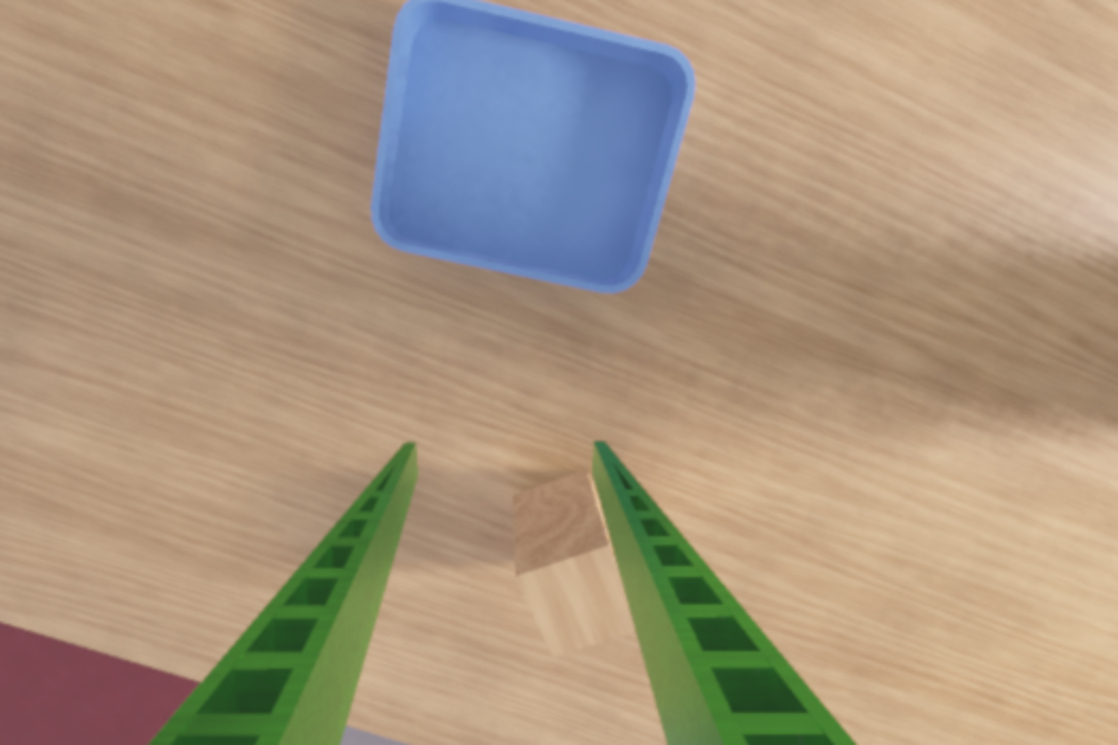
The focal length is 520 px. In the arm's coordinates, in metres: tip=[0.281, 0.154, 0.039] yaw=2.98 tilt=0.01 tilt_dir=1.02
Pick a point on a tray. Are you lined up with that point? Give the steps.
Tray: at (527, 141)
Where the gripper would land: (506, 357)
Offset right in the picture ≈ 0.009 m
Offset up in the picture ≈ 0.090 m
Picture right, in the arm's axes = (cos(yaw), sin(yaw)) = (cos(2.98), sin(2.98)) = (-0.987, 0.161)
Picture up, in the arm's axes = (-sin(yaw), cos(yaw)) = (-0.161, -0.987)
Move = offset right × picture right + offset up × picture up = 0.009 × (-0.987, 0.161) + 0.090 × (-0.161, -0.987) = (-0.023, -0.087) m
Target = tip + move = (0.281, 0.154) + (-0.023, -0.087) = (0.258, 0.067) m
Length of the move = √((-0.023)² + (-0.087)²) = 0.090 m
Lined up (within 0.02 m)? 0.090 ≥ 0.02, so no
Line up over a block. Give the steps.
Block: at (569, 565)
Where the gripper would land: (506, 357)
Offset right in the picture ≈ 0.024 m
Offset up in the picture ≈ -0.065 m
Picture right, in the arm's axes = (cos(yaw), sin(yaw)) = (cos(2.98), sin(2.98)) = (-0.987, 0.161)
Picture up, in the arm's axes = (-sin(yaw), cos(yaw)) = (-0.161, -0.987)
Move = offset right × picture right + offset up × picture up = 0.024 × (-0.987, 0.161) + (-0.065) × (-0.161, -0.987) = (-0.013, 0.068) m
Target = tip + move = (0.281, 0.154) + (-0.013, 0.068) = (0.268, 0.222) m
Length of the move = √((-0.013)² + 0.068²) = 0.069 m
Lined up before the move (within 0.02 m)? 0.069 ≥ 0.02, so no
